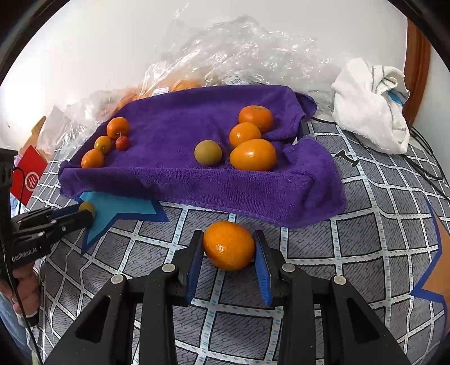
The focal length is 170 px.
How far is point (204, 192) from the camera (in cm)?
13.8
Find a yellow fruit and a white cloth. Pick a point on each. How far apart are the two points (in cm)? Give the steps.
Yellow fruit: at (228, 245), depth: about 10.0 cm
White cloth: at (366, 110), depth: about 14.6 cm
Difference in the image plane: about 21.5 cm
Depth difference = 14.6 - 10.0 = 4.6 cm
Distance = sqrt(difference in the image plane^2 + depth difference^2) = sqrt(21.5^2 + 4.6^2) = 22.0 cm
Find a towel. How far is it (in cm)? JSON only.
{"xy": [302, 191], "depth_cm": 11.1}
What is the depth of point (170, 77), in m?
0.331
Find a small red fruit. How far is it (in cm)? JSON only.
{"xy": [122, 142], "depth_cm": 22.1}
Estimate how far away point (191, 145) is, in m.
0.207
